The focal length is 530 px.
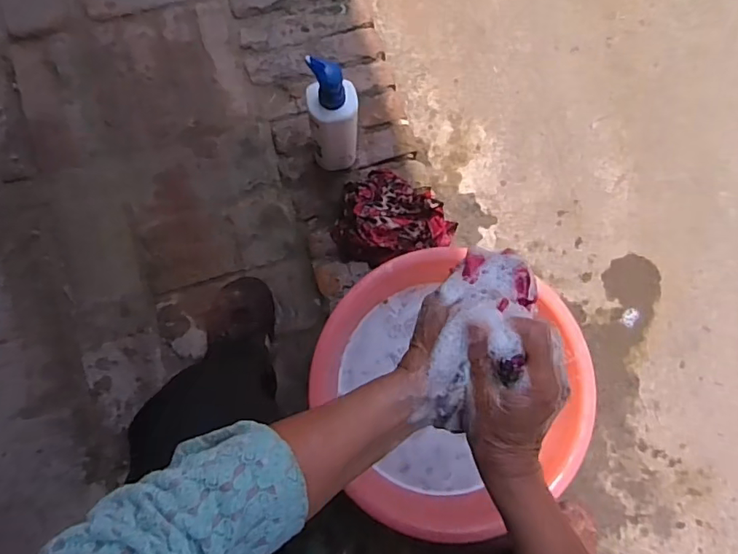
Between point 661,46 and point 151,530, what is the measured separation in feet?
3.766

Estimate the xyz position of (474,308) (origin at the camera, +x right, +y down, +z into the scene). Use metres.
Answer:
(0.077, 0.023, 0.382)

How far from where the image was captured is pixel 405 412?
0.370m

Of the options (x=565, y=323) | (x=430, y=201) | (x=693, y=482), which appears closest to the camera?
(x=565, y=323)

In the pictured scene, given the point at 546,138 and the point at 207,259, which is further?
the point at 546,138

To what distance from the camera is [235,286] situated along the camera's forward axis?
802mm

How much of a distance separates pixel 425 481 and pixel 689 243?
2.143ft

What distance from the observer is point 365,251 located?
81.0cm

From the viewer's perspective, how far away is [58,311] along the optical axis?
808 mm

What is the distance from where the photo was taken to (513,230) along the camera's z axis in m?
0.942

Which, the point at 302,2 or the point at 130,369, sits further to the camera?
the point at 302,2

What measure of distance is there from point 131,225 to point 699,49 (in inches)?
43.34

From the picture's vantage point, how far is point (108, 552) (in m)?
0.282

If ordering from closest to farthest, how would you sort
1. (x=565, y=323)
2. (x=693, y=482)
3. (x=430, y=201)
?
(x=565, y=323)
(x=430, y=201)
(x=693, y=482)

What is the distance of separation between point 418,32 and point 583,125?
0.359 m

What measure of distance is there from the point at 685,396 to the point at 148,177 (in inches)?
38.54

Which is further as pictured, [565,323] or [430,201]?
[430,201]

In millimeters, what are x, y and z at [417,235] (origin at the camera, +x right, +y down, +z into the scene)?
(75, -63, 810)

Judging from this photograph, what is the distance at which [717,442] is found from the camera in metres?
0.904

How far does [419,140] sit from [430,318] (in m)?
0.639

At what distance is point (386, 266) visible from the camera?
2.355 feet

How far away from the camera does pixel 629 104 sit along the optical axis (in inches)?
39.14

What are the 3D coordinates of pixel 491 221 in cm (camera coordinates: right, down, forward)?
(21.9, -9.8, 94.2)
